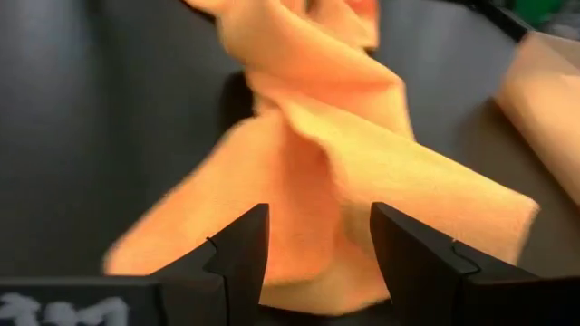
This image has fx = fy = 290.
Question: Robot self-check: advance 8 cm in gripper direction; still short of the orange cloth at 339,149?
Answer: no

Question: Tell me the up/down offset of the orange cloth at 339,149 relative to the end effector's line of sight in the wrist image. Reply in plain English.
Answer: A correction of 1.3 cm up.

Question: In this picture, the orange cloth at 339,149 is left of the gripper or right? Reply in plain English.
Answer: Right, I think.

